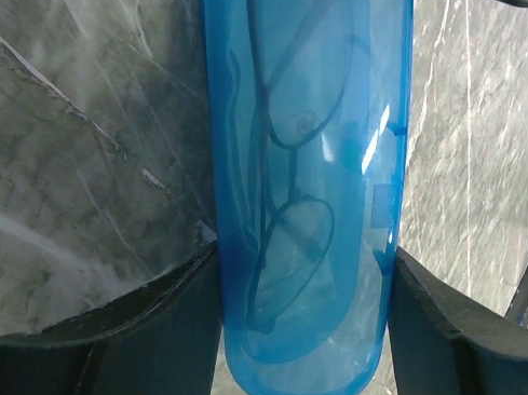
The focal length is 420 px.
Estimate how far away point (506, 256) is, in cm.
45.8
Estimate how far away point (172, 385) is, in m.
0.089
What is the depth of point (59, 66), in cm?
11.1
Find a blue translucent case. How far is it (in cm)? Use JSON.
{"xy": [307, 22], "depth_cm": 11.0}
